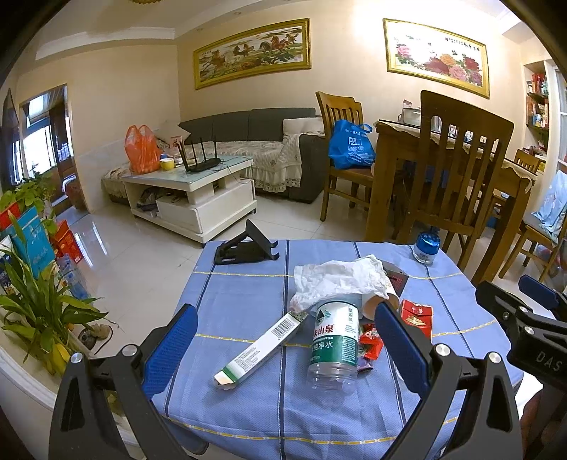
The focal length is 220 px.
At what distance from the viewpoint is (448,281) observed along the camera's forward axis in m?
0.396

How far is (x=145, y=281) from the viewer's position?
1.086 metres

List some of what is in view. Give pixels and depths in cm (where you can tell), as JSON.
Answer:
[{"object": "plastic water bottle", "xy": [335, 340]}, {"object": "white coffee table", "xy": [191, 188], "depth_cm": 112.3}, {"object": "long white box", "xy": [260, 349], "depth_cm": 26.1}, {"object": "black phone stand", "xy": [245, 244], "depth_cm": 52.4}, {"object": "blue-clothed table", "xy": [248, 290], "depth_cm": 41.2}]

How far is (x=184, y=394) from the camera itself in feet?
0.758

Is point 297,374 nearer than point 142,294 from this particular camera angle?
Yes

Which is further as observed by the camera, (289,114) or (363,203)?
(289,114)

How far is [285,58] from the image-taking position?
188.0 cm

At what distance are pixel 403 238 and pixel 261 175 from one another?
1.325 m

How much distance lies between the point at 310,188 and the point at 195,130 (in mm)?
2222

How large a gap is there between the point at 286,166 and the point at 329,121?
0.577m

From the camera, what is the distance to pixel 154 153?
4.742 ft

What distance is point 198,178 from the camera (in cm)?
114.5

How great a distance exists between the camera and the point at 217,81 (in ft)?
7.787

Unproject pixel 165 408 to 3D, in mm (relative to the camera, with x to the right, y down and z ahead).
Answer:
(-168, 232, 206)

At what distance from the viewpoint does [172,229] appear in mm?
1438

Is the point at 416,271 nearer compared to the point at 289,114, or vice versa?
the point at 416,271

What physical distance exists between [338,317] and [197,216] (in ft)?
3.828

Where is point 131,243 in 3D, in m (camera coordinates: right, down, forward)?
(-1.225, -0.009, 1.432)
